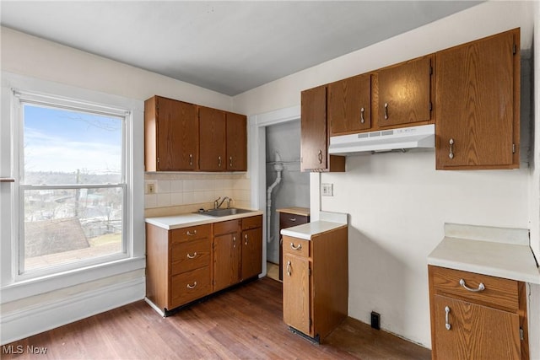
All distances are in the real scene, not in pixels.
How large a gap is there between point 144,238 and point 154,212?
0.30 meters

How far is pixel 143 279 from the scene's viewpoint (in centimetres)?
275

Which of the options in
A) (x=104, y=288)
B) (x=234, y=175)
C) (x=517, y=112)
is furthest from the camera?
(x=234, y=175)

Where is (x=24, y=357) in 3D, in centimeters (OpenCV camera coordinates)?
(-179, 130, 183)

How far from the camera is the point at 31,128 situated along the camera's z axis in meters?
2.16

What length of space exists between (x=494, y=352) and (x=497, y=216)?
0.84 meters

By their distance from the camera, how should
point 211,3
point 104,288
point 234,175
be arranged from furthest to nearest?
point 234,175 > point 104,288 > point 211,3

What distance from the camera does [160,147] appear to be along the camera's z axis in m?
2.61

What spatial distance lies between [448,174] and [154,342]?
262cm

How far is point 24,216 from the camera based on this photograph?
2.12m

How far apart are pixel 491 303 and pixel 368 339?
1085 millimetres

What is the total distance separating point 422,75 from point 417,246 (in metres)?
1.28

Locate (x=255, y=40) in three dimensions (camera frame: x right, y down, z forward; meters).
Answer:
(-0.13, -1.22, 2.20)

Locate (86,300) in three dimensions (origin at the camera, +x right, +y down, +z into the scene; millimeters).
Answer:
(-1731, 1138, 2365)

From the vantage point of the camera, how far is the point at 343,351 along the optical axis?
6.27 ft

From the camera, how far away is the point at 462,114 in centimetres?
156

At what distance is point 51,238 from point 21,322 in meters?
0.68

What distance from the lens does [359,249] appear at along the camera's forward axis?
7.66ft

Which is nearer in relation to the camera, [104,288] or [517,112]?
[517,112]

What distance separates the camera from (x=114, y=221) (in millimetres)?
2656

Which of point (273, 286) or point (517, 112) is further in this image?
point (273, 286)

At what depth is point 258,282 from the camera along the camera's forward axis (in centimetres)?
319

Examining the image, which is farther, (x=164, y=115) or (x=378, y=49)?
(x=164, y=115)
